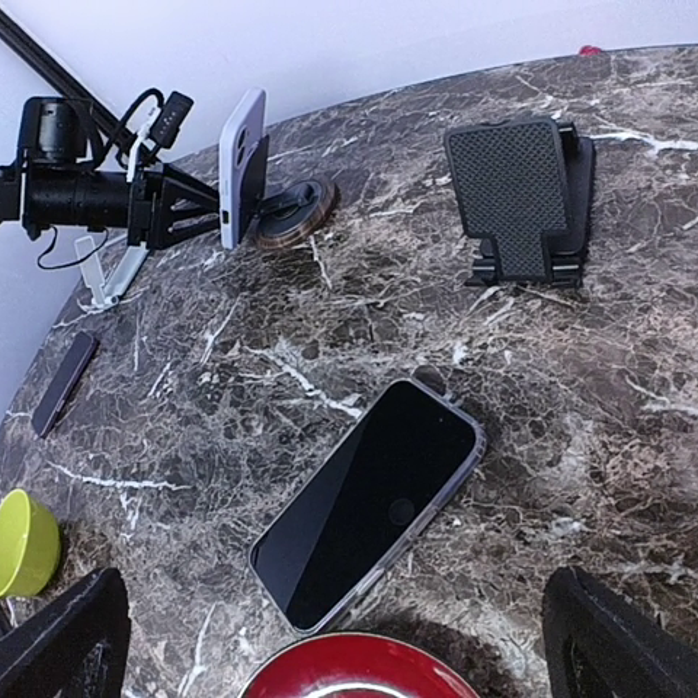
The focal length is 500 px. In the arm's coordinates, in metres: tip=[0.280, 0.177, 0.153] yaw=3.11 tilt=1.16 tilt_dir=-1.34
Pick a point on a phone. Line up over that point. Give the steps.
Phone: pixel (410, 451)
Where the gripper would land: (503, 630)
Offset right in the picture ≈ -0.035 m
Offset up in the picture ≈ 0.099 m
Picture right, in the arm's axes = (cos(yaw), sin(yaw)) = (cos(3.11), sin(3.11)) = (-1.000, 0.032)
Picture up, in the arm's axes = (-sin(yaw), cos(yaw)) = (-0.032, -1.000)
Move = offset right × picture right + offset up × picture up = -0.035 × (-1.000, 0.032) + 0.099 × (-0.032, -1.000) = (0.032, -0.100) m
Goal = tip + move = (0.280, 0.177) + (0.032, -0.100) = (0.312, 0.077) m
Distance to move = √(0.032² + (-0.100)²) = 0.105 m
Already lined up (within 0.02 m)? 0.105 ≥ 0.02, so no
